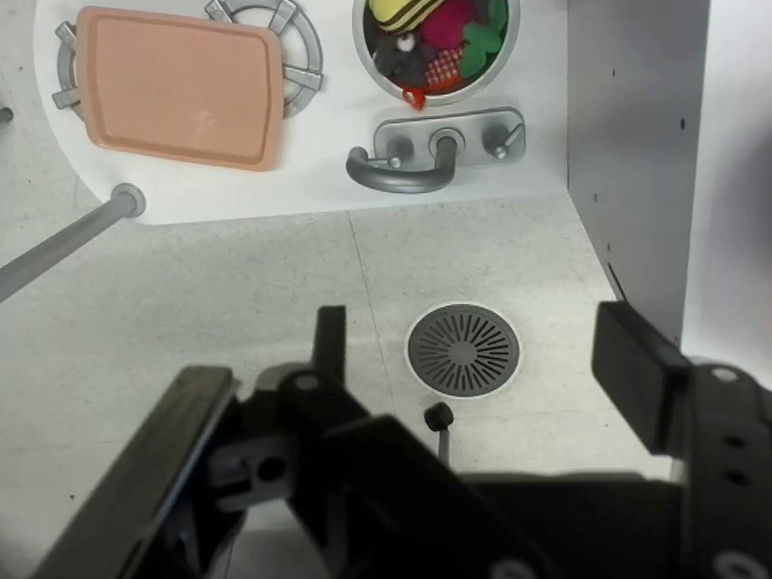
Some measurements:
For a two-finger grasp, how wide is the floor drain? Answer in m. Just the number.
0.24

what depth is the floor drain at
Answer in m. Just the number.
1.32

